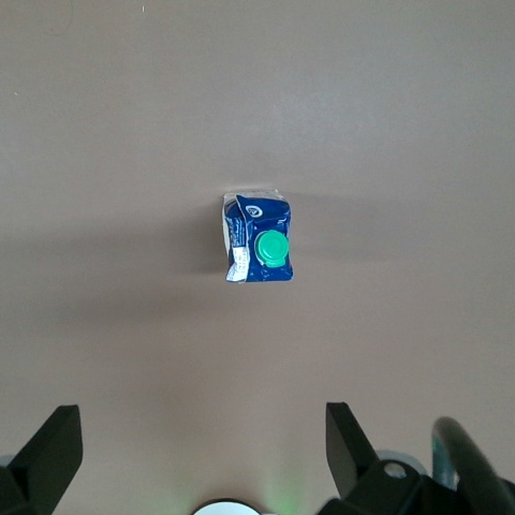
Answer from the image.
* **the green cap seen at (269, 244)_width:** 0.031 metres
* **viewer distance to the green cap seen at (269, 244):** 0.395 metres
